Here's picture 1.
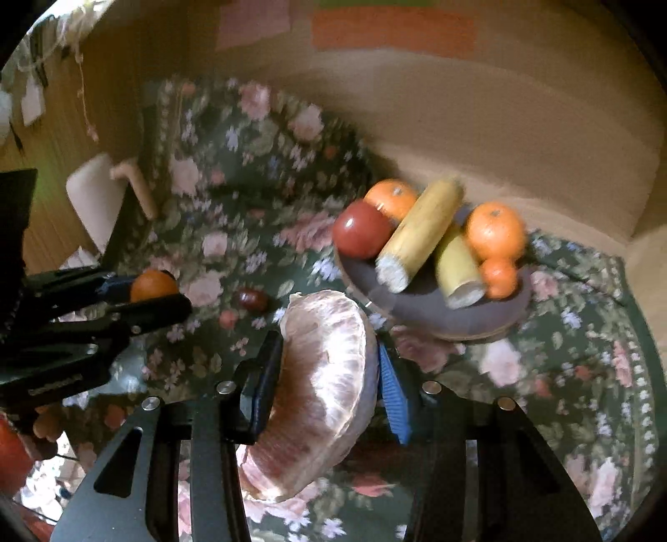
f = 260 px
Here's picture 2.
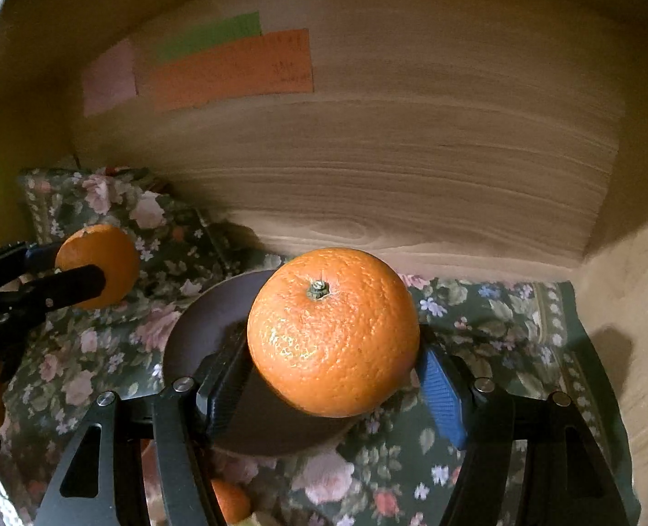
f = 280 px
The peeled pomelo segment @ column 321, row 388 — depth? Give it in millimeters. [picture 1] 93 millimetres.
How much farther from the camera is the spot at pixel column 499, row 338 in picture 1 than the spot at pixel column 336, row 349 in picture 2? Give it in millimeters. 89 millimetres.
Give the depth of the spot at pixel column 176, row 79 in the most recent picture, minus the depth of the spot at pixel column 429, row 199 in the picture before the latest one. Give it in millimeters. 42 millimetres.
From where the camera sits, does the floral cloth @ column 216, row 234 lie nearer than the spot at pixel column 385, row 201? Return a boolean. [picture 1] False
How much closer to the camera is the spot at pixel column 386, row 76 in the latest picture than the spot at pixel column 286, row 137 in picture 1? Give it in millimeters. 64 millimetres.
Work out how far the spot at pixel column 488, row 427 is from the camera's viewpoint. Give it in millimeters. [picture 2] 53 millimetres.
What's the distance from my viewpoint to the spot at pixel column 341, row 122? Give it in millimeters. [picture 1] 268 millimetres.
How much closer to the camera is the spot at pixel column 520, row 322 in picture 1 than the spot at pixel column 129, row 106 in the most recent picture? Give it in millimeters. 89 millimetres.
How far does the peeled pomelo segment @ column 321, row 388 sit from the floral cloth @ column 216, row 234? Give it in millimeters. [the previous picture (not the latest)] 241 millimetres.
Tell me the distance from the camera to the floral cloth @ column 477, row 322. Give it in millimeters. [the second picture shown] 245 millimetres.
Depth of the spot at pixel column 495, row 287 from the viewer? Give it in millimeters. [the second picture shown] 272 millimetres.
